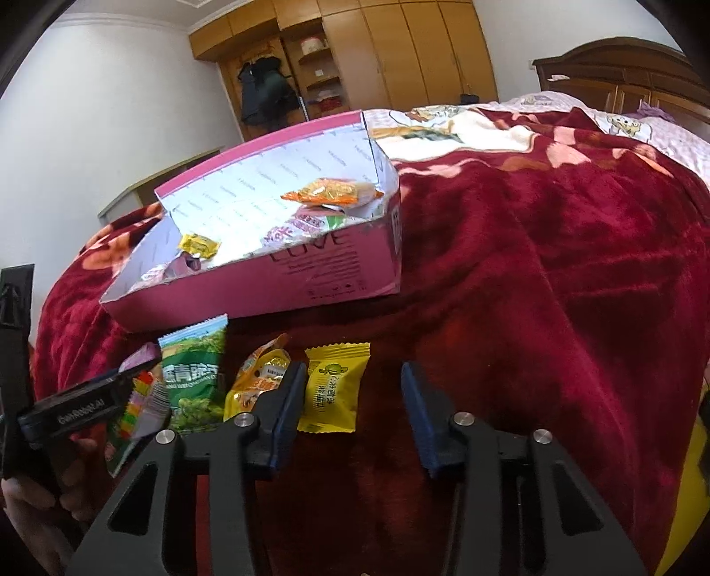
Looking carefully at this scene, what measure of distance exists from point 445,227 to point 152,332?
0.885ft

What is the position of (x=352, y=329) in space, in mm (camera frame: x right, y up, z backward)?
(-2, -18, -154)

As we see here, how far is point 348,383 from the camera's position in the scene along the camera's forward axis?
11.7 cm

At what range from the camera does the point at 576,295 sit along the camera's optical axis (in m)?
0.123

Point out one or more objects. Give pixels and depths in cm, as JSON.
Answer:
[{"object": "green packet", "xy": [193, 377], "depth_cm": 12.7}, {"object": "orange jelly packet", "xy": [260, 381], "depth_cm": 12.7}, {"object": "pink box", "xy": [311, 275], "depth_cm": 15.1}, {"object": "yellow candy packet", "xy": [335, 390], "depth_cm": 11.3}]

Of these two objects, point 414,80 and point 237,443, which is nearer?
point 237,443

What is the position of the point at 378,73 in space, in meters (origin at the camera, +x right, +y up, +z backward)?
(0.230, 2.237, -2.036)

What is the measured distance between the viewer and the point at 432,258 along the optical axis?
17.2 cm

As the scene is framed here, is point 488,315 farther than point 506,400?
Yes

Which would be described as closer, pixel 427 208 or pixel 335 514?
pixel 335 514

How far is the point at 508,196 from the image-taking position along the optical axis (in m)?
0.187

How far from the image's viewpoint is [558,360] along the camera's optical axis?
8.2 cm

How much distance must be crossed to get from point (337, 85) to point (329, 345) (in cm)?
329.9

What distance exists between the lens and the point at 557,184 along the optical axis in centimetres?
19.3

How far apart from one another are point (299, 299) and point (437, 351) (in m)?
0.089

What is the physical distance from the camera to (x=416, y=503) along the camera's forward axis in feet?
0.244

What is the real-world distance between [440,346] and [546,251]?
10.9 centimetres

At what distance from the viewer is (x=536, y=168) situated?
0.744ft
